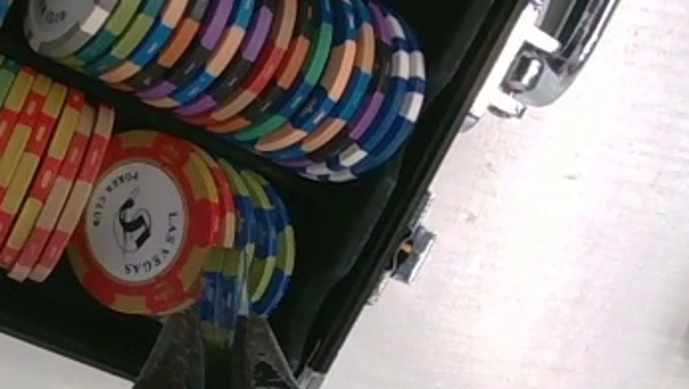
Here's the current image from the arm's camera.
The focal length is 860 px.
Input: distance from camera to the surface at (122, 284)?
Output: As far as I can tell, the surface at (122, 284) is 174 mm from the camera.
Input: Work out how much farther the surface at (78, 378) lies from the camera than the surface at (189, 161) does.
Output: Relative to the camera, the surface at (78, 378) is deeper than the surface at (189, 161) by 38 mm.
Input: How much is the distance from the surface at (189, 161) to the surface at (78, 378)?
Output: Measured point to point, the surface at (189, 161) and the surface at (78, 378) are 76 mm apart.
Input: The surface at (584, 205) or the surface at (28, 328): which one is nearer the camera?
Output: Of the surface at (584, 205) and the surface at (28, 328), the camera is closer to the surface at (28, 328).
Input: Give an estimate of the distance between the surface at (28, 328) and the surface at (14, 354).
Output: Measured point to point, the surface at (28, 328) and the surface at (14, 354) are 43 mm apart.
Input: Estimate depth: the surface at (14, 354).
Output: The range from the camera to the surface at (14, 354) is 208 mm.
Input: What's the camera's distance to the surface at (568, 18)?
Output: The depth of the surface at (568, 18) is 224 mm.
